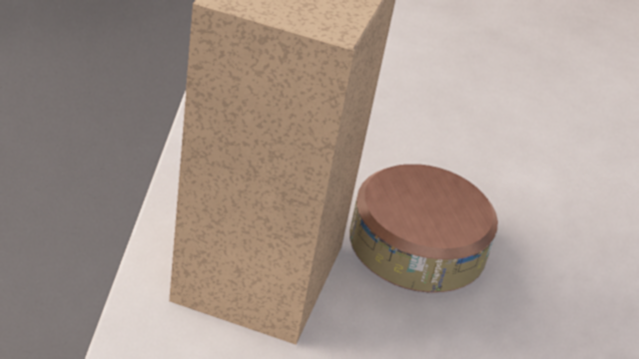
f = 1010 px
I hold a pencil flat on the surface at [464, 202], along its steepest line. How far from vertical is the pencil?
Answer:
90°
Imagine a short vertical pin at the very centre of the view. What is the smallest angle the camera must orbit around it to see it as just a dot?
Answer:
52°
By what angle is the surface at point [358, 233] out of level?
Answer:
90°
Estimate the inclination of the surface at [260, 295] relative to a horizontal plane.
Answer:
90°
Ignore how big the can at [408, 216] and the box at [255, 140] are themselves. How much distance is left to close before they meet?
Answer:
0.5 centimetres
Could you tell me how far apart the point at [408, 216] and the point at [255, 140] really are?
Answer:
14.6 centimetres
